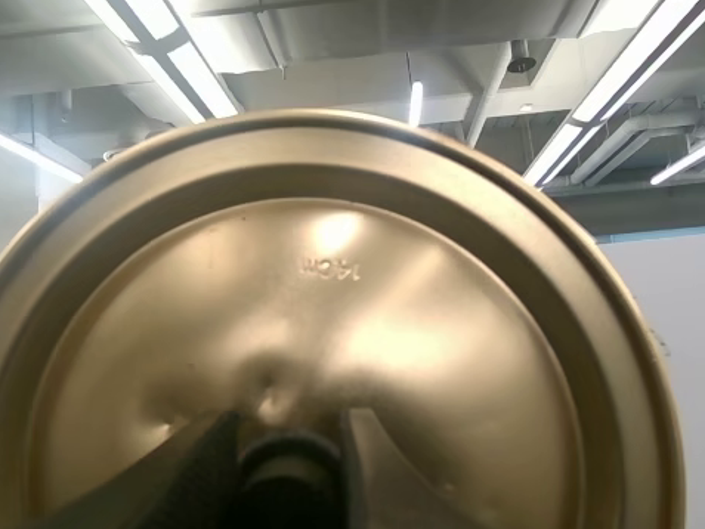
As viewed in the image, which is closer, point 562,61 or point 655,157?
point 562,61

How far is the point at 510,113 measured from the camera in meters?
4.366

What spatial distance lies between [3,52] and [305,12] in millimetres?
1348

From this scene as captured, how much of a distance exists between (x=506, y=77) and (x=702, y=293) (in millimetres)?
3634

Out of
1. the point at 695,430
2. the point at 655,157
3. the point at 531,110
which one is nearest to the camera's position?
the point at 695,430

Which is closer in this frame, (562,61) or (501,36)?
(501,36)

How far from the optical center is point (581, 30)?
2461 millimetres

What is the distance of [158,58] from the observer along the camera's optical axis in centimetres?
225.1

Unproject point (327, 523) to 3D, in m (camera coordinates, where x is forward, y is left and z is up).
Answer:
(0.108, 0.005, -0.050)

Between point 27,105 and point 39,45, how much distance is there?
911 mm

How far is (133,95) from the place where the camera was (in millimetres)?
3111

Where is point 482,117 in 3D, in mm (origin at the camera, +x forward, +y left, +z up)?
(4133, -923, 1042)

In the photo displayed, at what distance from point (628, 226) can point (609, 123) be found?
45.55 inches

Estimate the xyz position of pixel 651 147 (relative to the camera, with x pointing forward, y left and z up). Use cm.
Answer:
(475.9, -245.7, 96.6)

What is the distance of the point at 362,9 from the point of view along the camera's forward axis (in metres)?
2.251

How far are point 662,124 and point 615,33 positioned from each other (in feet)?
4.308

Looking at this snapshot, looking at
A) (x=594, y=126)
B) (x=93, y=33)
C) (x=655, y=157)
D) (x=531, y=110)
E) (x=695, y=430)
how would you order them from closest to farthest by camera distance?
(x=695, y=430)
(x=93, y=33)
(x=594, y=126)
(x=531, y=110)
(x=655, y=157)

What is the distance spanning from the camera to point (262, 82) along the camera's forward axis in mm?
3421

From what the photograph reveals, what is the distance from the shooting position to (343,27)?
2.378 m

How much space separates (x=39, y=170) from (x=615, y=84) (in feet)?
10.521

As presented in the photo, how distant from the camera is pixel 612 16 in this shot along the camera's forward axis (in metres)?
2.360

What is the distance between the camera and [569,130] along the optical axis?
10.647ft

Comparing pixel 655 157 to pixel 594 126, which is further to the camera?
pixel 655 157
